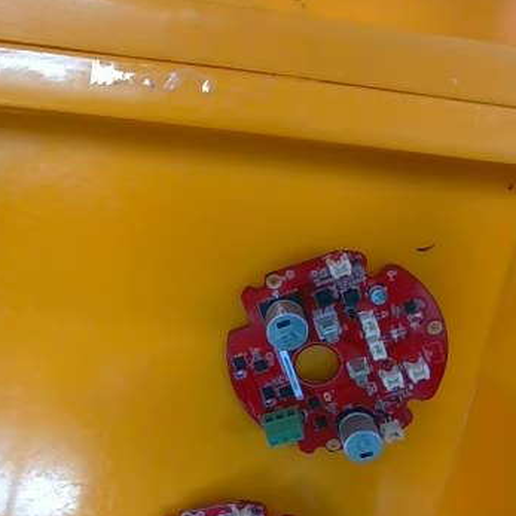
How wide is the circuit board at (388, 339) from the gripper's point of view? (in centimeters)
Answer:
9.0
